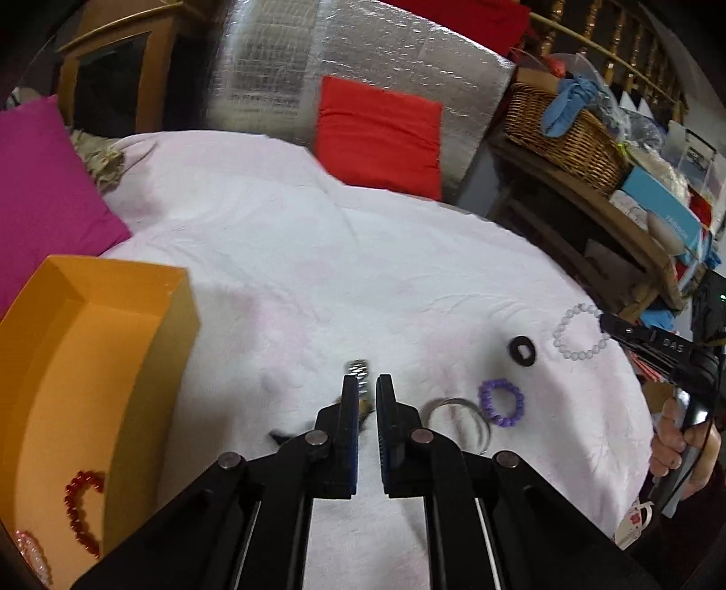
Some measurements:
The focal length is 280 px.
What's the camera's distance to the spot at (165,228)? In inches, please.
13 in
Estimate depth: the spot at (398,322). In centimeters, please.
28 cm
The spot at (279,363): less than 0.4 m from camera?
yep
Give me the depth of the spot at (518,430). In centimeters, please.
22 cm
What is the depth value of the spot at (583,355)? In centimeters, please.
35 cm
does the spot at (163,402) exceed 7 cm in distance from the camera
yep
